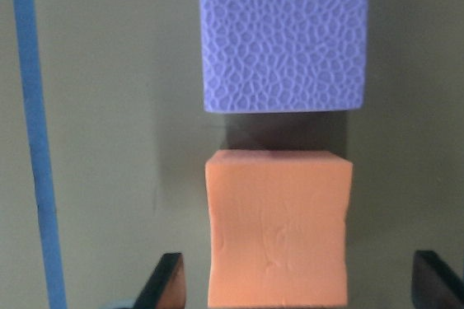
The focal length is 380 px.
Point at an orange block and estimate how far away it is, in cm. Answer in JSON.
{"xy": [278, 203], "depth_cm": 15.0}
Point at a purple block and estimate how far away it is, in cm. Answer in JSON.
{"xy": [284, 34], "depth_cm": 13.6}
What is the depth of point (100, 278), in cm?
20.3
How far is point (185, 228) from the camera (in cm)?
20.2
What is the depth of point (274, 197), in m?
0.150
